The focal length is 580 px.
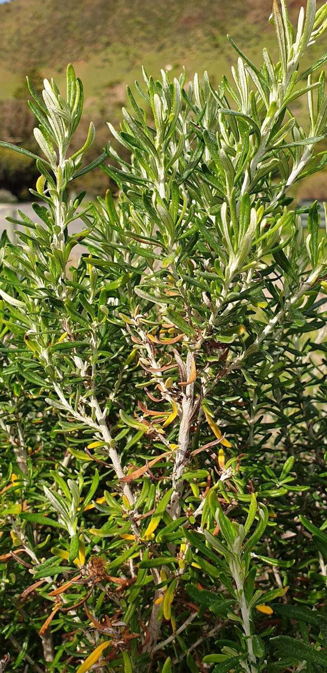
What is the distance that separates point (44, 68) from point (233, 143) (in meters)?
72.0

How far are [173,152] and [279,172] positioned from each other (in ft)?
0.70

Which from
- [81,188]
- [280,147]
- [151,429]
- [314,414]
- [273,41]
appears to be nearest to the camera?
[280,147]

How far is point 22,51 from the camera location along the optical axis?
69.5m

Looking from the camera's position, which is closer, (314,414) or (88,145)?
(88,145)

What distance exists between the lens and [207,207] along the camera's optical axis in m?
1.08

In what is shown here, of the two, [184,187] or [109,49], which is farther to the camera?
[109,49]

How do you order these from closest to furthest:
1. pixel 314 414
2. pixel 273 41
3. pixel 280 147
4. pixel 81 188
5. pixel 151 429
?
pixel 280 147 → pixel 151 429 → pixel 314 414 → pixel 81 188 → pixel 273 41

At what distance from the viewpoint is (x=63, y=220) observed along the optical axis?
1084 millimetres

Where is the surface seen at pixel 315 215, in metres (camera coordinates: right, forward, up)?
(0.27, 1.03, 0.22)

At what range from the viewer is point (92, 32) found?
6963 cm

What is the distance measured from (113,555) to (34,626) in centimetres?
27

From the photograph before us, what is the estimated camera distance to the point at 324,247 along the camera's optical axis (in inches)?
41.1

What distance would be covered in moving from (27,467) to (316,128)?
103cm

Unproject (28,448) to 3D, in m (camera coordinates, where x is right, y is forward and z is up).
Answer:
(-0.37, 1.59, -0.30)

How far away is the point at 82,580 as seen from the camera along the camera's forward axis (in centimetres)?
102

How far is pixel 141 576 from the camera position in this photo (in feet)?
3.41

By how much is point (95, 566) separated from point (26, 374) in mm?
392

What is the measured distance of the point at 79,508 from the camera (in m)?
1.16

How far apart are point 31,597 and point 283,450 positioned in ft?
2.28

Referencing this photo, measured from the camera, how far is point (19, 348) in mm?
1260

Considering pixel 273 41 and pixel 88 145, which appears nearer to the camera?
pixel 88 145

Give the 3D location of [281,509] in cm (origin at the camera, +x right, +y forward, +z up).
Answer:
(25, 121, -36)
